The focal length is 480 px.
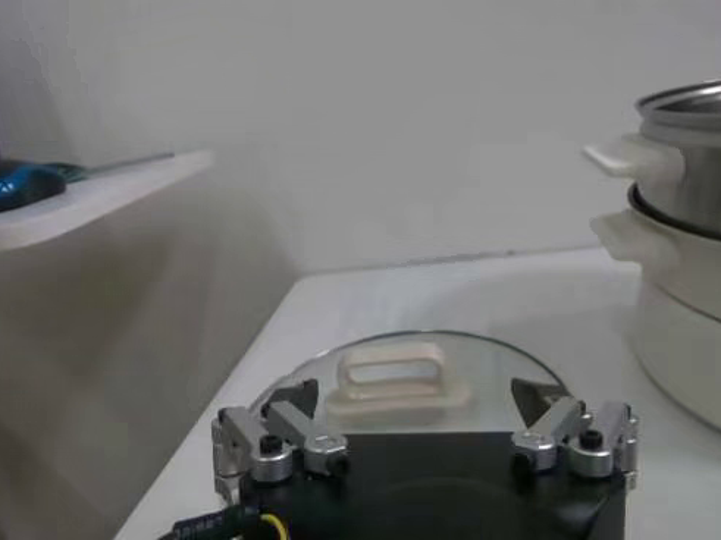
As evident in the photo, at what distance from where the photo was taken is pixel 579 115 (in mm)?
603

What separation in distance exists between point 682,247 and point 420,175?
1.330ft

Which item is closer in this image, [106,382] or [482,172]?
[482,172]

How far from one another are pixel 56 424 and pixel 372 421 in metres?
0.85

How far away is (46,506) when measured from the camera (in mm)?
1070

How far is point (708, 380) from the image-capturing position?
0.30 metres

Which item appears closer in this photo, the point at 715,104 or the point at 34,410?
the point at 715,104

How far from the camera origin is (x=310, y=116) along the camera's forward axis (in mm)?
663

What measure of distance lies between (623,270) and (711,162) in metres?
0.34

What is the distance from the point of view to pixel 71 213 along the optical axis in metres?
0.37

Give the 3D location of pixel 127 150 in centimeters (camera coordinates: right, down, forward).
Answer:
(-33.9, -17.4, 72.3)

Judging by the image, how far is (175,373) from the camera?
87.1 cm

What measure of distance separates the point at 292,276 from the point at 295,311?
0.443 feet

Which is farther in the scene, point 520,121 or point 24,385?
point 24,385

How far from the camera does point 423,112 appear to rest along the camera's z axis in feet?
2.08

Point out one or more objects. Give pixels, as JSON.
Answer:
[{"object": "glass cover", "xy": [386, 374]}]

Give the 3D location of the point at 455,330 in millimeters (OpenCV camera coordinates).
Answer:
(105, 66, 519)

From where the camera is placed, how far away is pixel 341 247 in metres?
0.73
